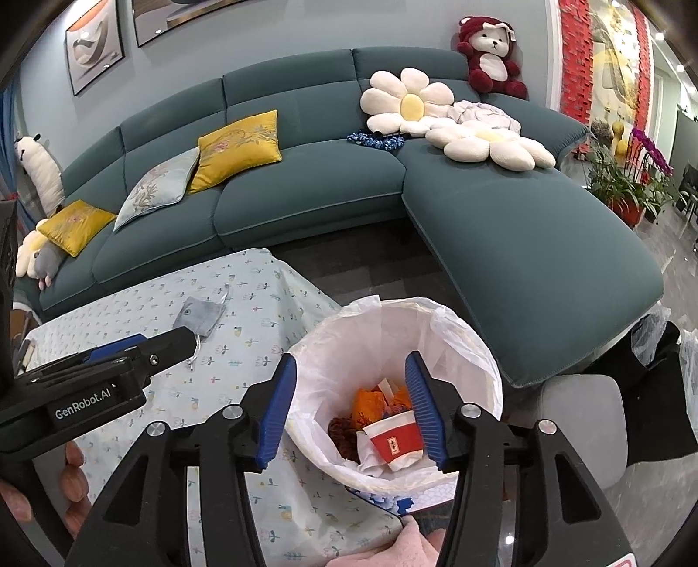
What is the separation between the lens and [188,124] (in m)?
1.063

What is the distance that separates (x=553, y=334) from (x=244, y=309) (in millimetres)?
556

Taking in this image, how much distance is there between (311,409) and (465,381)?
21.2cm

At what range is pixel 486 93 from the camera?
3.696 feet

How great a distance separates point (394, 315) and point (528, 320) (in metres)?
0.271

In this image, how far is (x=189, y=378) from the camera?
1.128 ft

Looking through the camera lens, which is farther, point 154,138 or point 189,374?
point 154,138

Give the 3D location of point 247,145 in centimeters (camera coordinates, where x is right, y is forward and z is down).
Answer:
(-41.9, 92.3, -60.0)

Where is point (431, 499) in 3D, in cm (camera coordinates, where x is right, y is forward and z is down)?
(14.9, 37.9, 38.1)

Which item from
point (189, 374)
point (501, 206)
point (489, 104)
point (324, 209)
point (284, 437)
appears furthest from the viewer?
point (489, 104)

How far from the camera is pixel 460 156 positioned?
2.467ft

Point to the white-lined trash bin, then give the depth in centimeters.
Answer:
(463, 345), 31.8 centimeters

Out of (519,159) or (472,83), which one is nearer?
(519,159)

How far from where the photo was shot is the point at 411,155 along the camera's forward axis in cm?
90.7

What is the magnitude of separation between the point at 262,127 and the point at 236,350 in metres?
1.059

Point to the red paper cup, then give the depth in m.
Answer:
(395, 443), 0.363 m

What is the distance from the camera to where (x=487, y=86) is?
1.069 metres

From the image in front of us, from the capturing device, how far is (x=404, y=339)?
409mm

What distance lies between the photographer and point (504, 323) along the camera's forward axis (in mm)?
455
